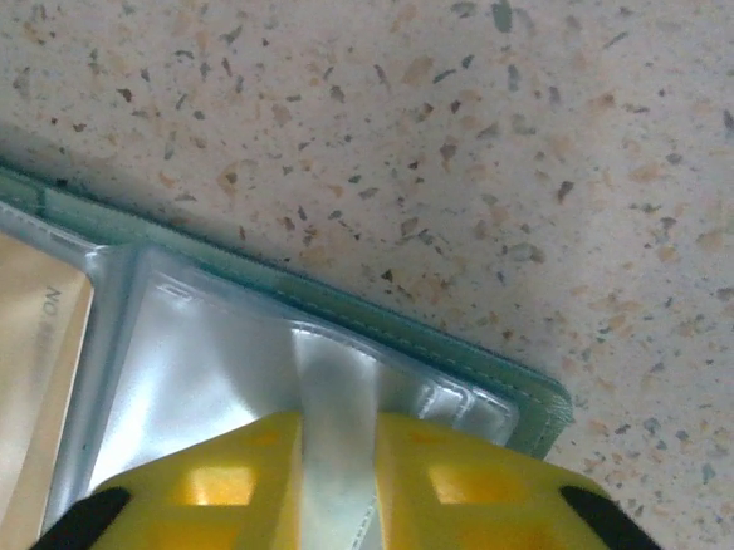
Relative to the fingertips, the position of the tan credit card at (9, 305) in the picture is higher.
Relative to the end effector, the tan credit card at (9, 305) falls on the left.
